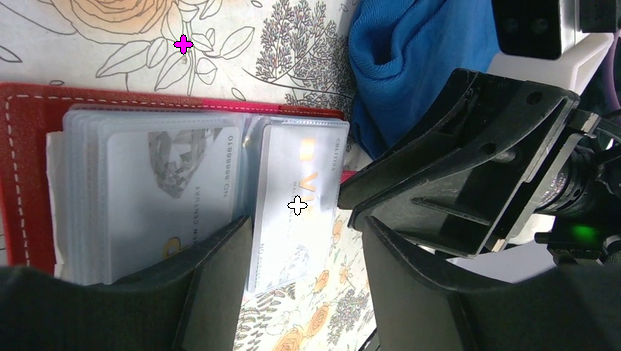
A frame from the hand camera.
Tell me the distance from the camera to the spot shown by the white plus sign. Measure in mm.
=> 167
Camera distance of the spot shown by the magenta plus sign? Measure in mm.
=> 108
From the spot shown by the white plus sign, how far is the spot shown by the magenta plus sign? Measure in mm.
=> 92
